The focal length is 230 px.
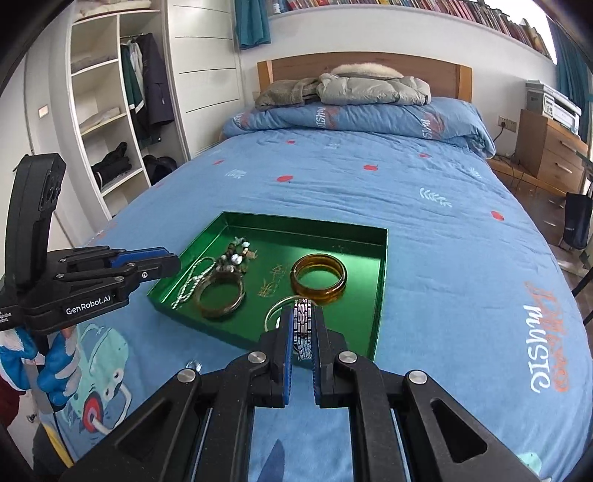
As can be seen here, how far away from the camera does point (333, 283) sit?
30.0 centimetres

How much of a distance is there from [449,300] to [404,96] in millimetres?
1075

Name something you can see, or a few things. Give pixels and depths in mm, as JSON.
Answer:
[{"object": "metal-link watch", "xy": [303, 328], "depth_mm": 118}]

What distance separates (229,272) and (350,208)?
0.27m

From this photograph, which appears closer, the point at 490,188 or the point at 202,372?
the point at 202,372

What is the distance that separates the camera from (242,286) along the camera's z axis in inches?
11.50

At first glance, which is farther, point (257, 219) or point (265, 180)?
point (265, 180)

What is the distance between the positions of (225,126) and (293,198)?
43.04 inches

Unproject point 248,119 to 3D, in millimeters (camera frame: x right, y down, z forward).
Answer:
(-319, -789, 1157)

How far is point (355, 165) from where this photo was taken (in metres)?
0.63

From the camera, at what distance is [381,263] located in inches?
12.29

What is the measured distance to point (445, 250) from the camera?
12.99 inches

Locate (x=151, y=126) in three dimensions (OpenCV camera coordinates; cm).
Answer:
(-93.8, -78.1, 102.6)

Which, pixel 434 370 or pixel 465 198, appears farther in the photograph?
pixel 465 198

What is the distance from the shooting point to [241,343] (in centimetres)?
22.4

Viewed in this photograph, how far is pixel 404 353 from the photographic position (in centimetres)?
21.3

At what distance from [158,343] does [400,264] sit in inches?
14.21

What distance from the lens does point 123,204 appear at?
1340mm
